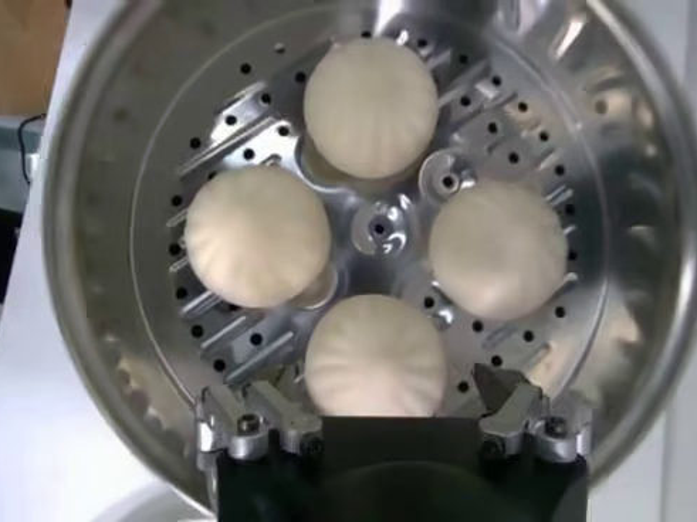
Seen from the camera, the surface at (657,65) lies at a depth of 21.3 cm.
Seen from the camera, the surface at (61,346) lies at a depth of 40.4 cm.
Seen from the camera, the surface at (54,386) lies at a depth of 40.0 cm.
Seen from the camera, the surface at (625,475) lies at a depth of 40.7 cm.
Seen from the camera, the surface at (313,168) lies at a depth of 28.0 cm.
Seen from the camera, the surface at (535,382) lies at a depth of 26.8 cm.
